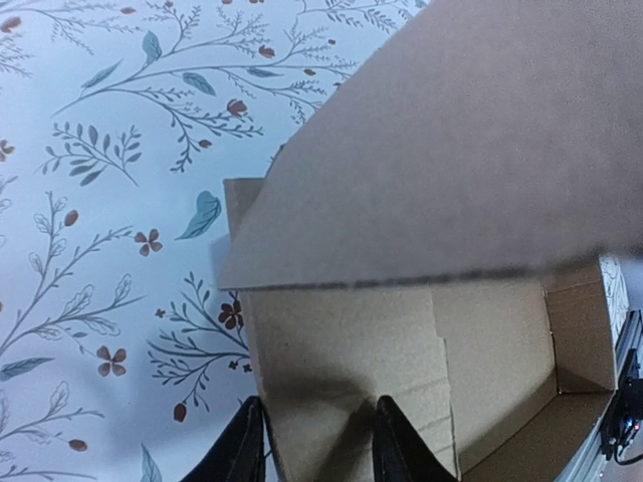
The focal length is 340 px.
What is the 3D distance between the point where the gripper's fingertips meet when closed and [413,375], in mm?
32

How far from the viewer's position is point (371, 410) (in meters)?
0.094

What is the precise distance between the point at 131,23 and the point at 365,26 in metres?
0.187

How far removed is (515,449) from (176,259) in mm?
231

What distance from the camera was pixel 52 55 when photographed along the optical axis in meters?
0.134

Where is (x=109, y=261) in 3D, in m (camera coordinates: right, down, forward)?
(-0.091, 0.011, 0.129)

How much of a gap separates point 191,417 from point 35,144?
0.148m

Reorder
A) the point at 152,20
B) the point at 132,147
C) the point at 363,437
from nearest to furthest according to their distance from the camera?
1. the point at 363,437
2. the point at 132,147
3. the point at 152,20

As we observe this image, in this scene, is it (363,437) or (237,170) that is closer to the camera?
(363,437)

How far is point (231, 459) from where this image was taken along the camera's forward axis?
0.201 ft

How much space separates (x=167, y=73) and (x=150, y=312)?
12.8 cm

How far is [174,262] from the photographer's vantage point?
14.2 cm

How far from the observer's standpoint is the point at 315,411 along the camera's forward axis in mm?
88

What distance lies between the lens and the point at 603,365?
0.195 metres

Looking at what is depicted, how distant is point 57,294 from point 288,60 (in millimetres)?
189

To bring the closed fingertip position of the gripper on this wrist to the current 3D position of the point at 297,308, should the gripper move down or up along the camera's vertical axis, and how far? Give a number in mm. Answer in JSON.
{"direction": "up", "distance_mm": 33}

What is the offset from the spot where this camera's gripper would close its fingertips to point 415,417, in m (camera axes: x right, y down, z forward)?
(0.031, 0.006, 0.005)

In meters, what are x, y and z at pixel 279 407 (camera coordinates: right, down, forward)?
(-0.010, 0.046, 0.084)

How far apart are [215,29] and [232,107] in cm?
6.5

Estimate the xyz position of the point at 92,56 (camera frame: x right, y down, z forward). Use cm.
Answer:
(-12.7, -10.1, 14.6)

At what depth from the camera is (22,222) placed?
11.3cm

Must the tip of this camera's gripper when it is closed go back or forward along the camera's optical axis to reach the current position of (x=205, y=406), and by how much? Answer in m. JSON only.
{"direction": "forward", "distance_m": 0.038}

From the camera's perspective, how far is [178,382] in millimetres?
129

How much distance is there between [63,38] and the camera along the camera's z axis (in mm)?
139

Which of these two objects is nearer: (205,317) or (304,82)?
(205,317)

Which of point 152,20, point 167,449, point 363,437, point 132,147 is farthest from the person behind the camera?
point 152,20
